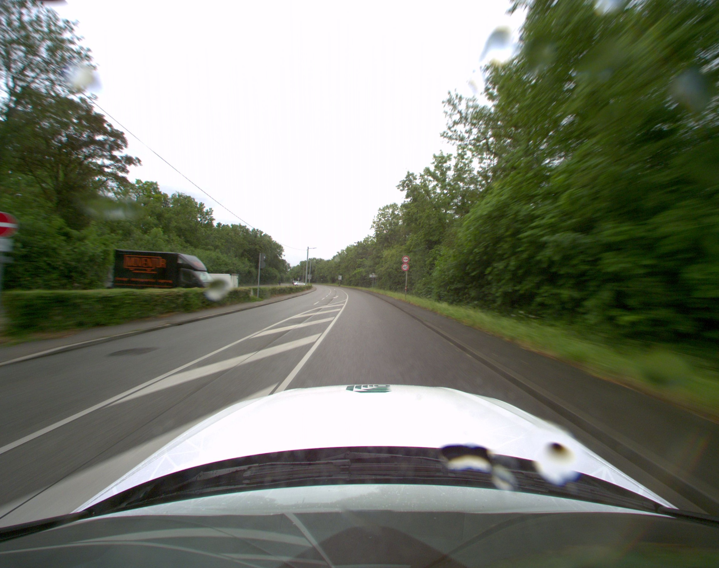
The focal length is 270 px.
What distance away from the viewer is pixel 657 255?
4950mm

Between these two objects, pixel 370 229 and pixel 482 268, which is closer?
pixel 482 268

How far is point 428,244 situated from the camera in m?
31.4

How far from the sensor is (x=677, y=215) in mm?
4542

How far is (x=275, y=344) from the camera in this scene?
22.6 feet

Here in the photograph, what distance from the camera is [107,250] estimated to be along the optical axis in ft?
70.3

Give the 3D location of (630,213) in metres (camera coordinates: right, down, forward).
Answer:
(5.81, -1.48, 5.87)

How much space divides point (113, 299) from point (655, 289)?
14.0 m

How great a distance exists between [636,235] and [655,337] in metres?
2.17

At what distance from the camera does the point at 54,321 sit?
7.20m

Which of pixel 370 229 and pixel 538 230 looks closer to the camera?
pixel 538 230

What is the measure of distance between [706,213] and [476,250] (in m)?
7.28

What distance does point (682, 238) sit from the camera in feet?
13.7

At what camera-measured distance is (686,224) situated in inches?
170

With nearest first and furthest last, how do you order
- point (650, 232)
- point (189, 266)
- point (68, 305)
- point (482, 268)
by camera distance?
1. point (650, 232)
2. point (68, 305)
3. point (482, 268)
4. point (189, 266)

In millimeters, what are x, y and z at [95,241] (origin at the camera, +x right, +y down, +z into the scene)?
(-21952, -3284, 21982)

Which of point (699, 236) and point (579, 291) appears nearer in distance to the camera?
point (699, 236)

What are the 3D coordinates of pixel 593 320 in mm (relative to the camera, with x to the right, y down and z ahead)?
(5923, 968, 6956)

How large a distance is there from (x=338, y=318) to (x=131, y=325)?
23.4 ft

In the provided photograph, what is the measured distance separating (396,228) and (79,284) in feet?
124

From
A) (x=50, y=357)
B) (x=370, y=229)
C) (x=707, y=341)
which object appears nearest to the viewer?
(x=707, y=341)

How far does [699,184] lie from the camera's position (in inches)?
186

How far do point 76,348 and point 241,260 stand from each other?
67.3 m
